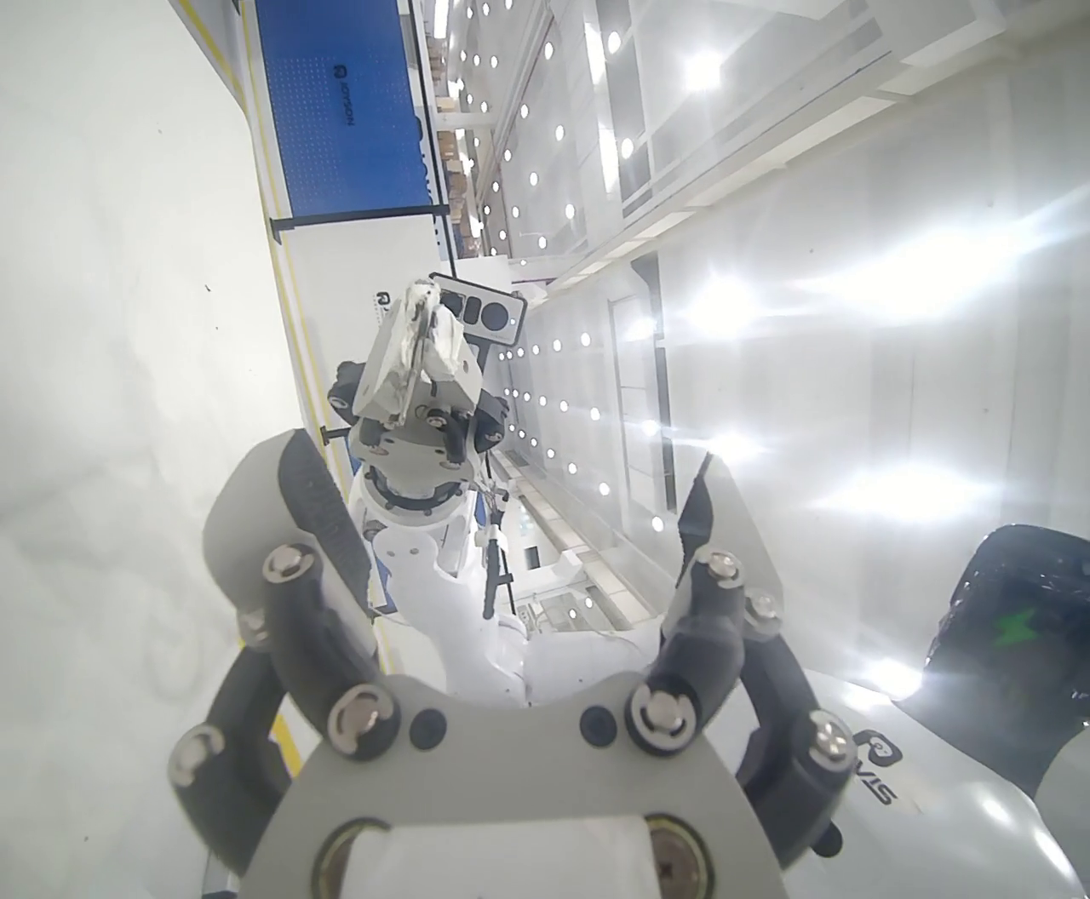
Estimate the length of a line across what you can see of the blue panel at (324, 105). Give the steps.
Real size ≈ 88.7 cm
Edges: (272, 114), (410, 91)
Apparent size = sqrt((410 - 272)^2 + (114 - 91)^2) = 140 px
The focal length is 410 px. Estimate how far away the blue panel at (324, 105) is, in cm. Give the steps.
Depth = focal length * real size / apparent size = 410 * 88.7 / 140 = 259.8 cm
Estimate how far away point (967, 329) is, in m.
3.328
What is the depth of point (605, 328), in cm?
595.7
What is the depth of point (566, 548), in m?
6.605
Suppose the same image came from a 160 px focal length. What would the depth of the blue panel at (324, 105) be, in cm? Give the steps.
Depth = focal length * real size / apparent size = 160 * 88.7 / 140 = 101.4 cm
